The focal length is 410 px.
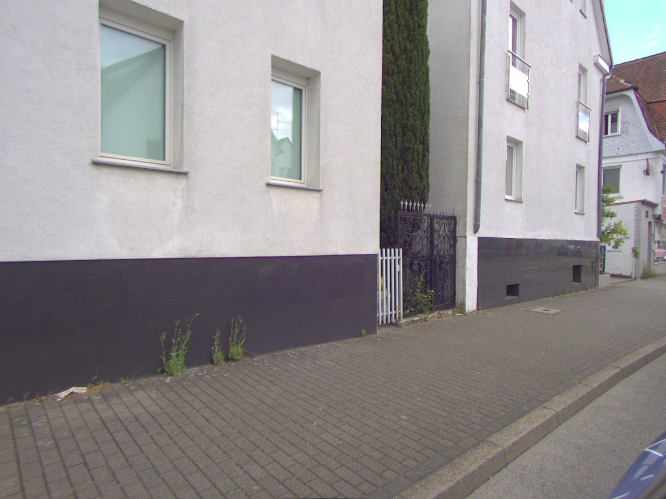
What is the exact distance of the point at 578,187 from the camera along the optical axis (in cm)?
1239

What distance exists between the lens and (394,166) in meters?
7.43

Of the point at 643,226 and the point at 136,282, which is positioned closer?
the point at 136,282

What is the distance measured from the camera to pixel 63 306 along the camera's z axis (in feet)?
11.4

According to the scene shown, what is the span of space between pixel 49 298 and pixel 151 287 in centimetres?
82

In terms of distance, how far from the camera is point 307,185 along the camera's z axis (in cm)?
560

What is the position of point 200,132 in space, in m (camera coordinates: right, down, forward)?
(-1.38, -1.17, 4.29)

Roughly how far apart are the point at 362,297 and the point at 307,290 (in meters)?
1.03

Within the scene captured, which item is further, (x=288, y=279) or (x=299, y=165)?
(x=299, y=165)

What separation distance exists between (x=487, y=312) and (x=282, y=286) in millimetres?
4829

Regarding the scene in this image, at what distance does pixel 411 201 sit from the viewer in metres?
7.26

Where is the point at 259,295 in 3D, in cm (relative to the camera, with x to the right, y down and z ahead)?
(-86, 51, 479)

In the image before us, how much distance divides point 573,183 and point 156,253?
12.1m

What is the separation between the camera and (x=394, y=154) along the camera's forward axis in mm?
7458

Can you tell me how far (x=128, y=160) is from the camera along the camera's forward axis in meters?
4.06

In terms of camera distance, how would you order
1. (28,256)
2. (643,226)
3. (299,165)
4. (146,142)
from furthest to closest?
(643,226) > (299,165) > (146,142) > (28,256)

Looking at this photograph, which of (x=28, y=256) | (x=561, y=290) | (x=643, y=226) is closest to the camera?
(x=28, y=256)

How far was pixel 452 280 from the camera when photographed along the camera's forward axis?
8.41m

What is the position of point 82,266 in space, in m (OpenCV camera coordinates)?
(-2.18, 0.14, 3.56)

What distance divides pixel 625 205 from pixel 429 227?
51.3 ft

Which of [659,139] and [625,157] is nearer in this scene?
[659,139]

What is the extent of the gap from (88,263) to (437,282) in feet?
19.6

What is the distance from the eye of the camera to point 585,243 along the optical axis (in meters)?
12.9
